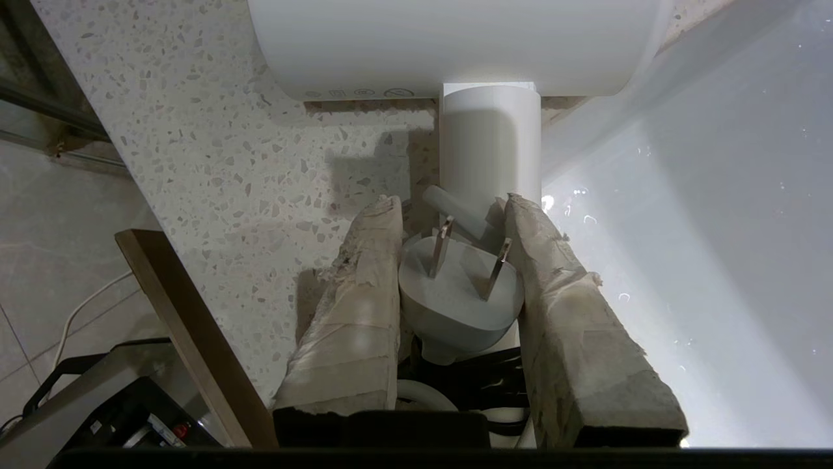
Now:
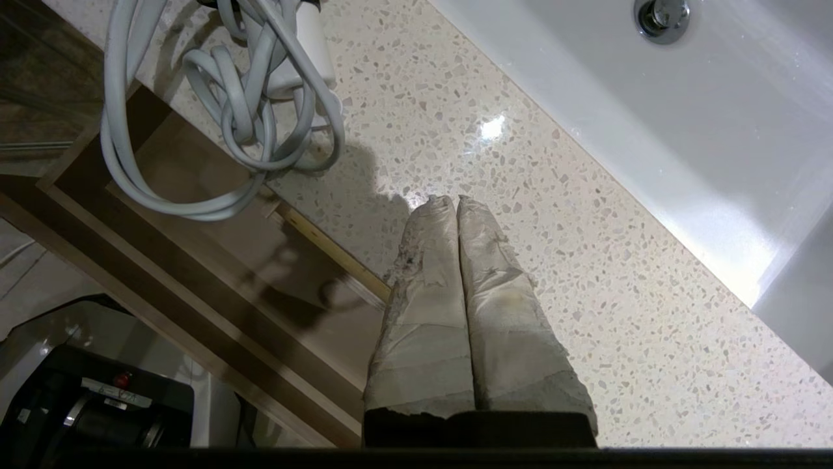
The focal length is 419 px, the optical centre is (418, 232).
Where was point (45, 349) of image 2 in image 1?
[133, 376]
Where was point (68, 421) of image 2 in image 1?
[127, 445]
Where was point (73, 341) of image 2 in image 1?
[155, 377]
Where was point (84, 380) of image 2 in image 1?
[151, 416]
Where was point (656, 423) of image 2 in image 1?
out of view
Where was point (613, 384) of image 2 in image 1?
out of view
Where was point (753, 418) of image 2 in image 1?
out of view
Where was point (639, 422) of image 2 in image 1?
out of view
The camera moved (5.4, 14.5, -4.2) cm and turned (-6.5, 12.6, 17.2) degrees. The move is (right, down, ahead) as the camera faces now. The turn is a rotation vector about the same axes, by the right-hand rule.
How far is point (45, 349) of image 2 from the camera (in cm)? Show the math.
Match in image 1: (133, 376)
Lens distortion: small
Corrected for the turn = (133, 376) rotated by (6.5, -12.6, -17.2) degrees = (54, 448)
Shift in y = 448 − 349 = 99 px
Pixels from centre = 448 − 232 = 216 px
Depth = (focal length × move down − pixels from centre × move ahead) / shift = (419 × 14.5 − 216 × (-4.2)) / 99 = (6075.5 − (-907.2)) / 99 = 6982.7 / 99 = 70.5 cm
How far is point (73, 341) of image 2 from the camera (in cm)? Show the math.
Match in image 1: (155, 377)
Lens distortion: small
Corrected for the turn = (155, 377) rotated by (6.5, -12.6, -17.2) degrees = (82, 439)
Shift in y = 439 − 341 = 98 px
Pixels from centre = 439 − 232 = 207 px
Depth = (focal length × move down − pixels from centre × move ahead) / shift = (419 × 14.5 − 207 × (-4.2)) / 98 = (6075.5 − (-869.4)) / 98 = 6944.9 / 98 = 70.9 cm
